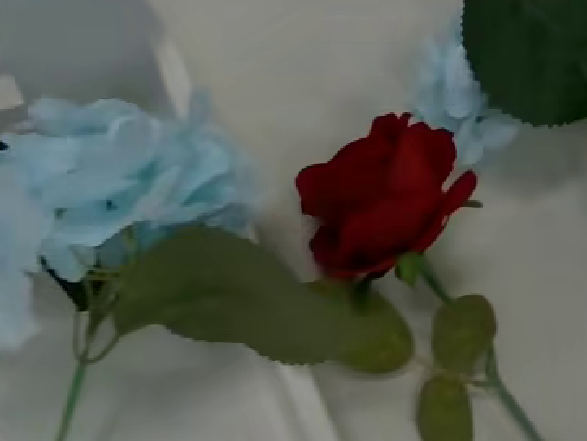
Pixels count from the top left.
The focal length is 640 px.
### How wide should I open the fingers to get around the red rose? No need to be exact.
Looks like 6 cm.

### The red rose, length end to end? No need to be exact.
My estimate is 9 cm.

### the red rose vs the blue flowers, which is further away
I'd go with the red rose.

